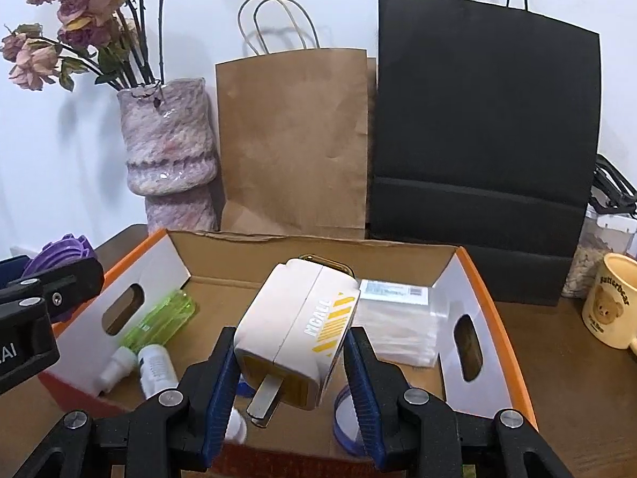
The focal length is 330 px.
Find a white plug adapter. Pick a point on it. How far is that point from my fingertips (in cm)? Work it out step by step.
Where the fingertips would meet: at (296, 339), depth ≈ 12.9 cm
White plug adapter: at (290, 333), depth ≈ 10.1 cm
Forward = object depth - fingertip depth = 10.1 - 12.9 = -2.8 cm
Right of the fingertips ≈ -0.2 cm
Down from the fingertips ≈ -1.0 cm
Total distance = √(forward² + right² + down²) = √((-2.8)² + (-0.2)² + (-1.0)²) = 3.0 cm
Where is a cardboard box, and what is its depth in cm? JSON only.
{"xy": [222, 270], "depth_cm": 37.1}
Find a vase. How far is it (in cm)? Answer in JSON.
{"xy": [171, 156], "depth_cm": 37.7}
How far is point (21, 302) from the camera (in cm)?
7.3
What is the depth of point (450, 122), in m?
0.276
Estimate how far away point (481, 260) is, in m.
0.319
